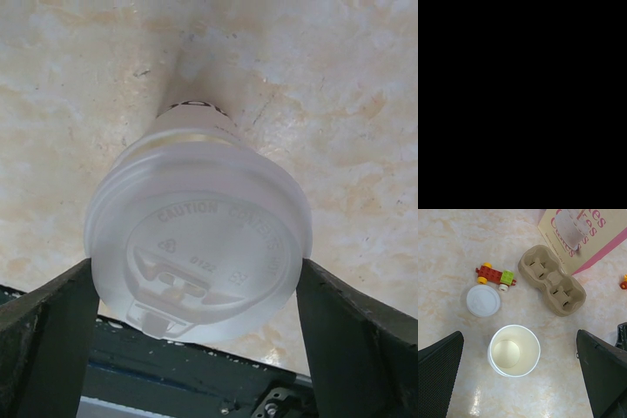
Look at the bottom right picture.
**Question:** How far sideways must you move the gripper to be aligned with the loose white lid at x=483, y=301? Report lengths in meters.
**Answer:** 0.099m to the left to line up with the loose white lid at x=483, y=301.

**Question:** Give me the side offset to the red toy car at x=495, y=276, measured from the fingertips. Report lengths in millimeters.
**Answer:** 71mm to the left, roughly.

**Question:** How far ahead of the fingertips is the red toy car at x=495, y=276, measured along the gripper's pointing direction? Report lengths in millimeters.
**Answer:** 351mm or so.

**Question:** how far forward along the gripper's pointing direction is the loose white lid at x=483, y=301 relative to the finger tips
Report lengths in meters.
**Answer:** 0.282m.

